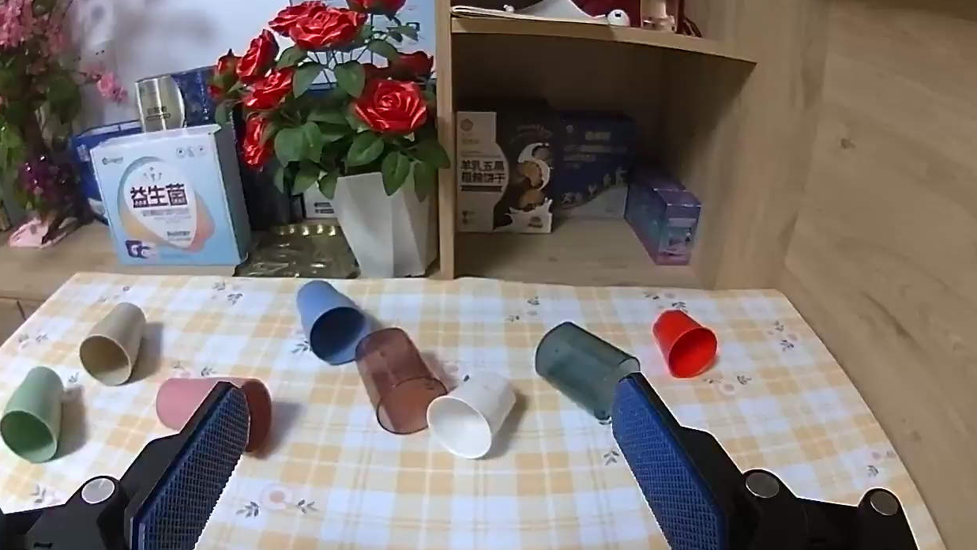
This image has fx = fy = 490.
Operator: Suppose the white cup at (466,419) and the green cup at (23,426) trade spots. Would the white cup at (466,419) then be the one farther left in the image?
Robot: Yes.
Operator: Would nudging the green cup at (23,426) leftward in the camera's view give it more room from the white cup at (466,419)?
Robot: Yes.
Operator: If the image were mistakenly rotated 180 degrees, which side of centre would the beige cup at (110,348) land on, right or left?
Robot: Right.
